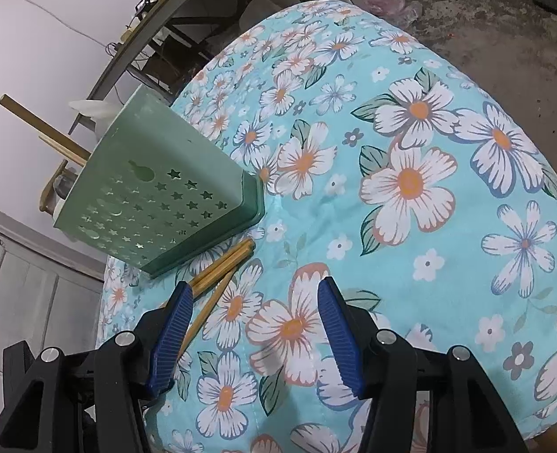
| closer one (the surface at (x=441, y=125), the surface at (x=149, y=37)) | surface at (x=441, y=125) |
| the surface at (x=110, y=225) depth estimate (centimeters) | 22.8 |
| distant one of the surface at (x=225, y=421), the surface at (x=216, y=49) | surface at (x=216, y=49) |
